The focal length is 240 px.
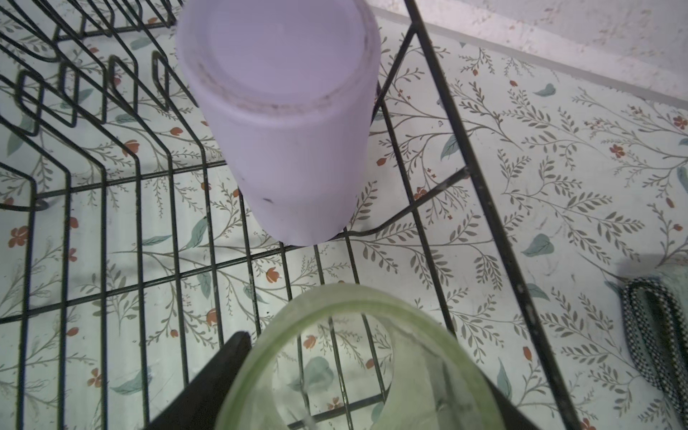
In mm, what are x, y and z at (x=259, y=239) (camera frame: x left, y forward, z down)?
(71, 207, 25)

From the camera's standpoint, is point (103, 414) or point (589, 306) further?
point (589, 306)

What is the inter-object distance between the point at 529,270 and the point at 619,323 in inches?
3.34

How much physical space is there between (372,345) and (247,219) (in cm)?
14.4

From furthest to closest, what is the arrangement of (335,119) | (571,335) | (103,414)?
(571,335) → (103,414) → (335,119)

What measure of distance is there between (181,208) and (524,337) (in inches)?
12.26

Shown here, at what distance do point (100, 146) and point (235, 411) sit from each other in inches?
10.36

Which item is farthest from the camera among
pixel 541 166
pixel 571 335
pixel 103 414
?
pixel 541 166

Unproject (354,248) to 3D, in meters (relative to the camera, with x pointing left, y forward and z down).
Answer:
(-0.011, 0.212, 0.032)

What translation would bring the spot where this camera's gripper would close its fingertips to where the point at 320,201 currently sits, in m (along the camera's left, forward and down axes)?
(0.009, 0.021, -0.054)

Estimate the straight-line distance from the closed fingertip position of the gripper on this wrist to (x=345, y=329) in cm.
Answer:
10.9

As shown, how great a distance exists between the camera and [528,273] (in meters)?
0.22

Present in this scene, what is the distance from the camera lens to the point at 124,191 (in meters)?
0.21

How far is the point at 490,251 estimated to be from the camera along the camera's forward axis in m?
0.22

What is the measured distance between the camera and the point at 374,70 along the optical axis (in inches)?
2.84

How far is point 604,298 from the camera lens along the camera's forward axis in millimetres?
215

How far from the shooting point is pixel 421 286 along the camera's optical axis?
0.21 metres

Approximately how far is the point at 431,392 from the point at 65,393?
25.6 cm

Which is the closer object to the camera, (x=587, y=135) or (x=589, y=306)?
(x=589, y=306)

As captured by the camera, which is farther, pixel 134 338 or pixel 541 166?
pixel 541 166

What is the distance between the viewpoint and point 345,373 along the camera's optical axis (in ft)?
0.61

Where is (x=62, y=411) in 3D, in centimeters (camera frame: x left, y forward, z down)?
(19.8, 17.1, 13.4)

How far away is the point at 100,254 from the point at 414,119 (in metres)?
0.30

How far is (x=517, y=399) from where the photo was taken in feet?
0.63

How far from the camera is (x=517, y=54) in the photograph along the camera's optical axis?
285mm

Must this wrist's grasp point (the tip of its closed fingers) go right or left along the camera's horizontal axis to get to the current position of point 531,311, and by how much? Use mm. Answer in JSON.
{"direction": "right", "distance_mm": 73}

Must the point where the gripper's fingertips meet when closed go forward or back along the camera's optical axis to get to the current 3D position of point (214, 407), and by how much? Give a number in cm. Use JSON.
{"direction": "back", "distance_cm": 2.7}
